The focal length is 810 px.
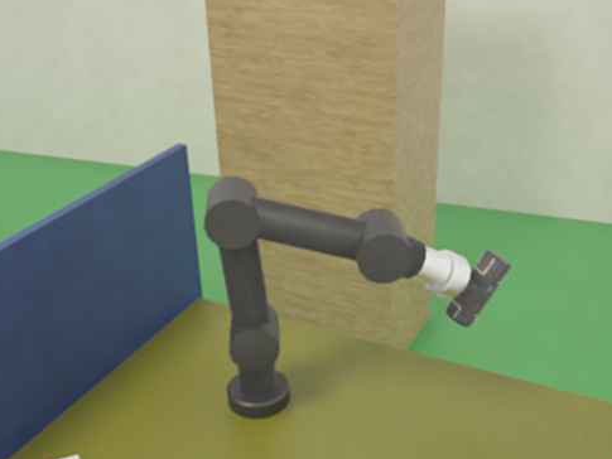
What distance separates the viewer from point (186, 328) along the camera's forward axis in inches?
66.90

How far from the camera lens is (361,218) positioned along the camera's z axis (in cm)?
128.0

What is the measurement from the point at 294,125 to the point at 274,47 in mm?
252

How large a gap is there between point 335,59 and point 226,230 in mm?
1302

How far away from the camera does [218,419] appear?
4.709 feet

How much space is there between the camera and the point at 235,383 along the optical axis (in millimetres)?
1468

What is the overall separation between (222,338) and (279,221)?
48.1cm

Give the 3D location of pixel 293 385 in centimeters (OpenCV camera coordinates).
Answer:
(-2.4, 29.1, 151.5)

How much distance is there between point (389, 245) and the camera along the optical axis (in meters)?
1.217

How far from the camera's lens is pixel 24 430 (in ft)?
4.549

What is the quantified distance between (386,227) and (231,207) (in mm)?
239

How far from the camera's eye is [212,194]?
1.292 meters

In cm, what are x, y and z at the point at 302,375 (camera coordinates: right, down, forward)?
(-0.7, 27.7, 154.1)

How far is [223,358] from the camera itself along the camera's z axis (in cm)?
159.8

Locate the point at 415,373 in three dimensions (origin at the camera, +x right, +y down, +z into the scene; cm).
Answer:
(20.9, 27.5, 153.2)

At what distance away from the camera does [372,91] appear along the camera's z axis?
7.980ft

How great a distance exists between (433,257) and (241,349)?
0.358 meters
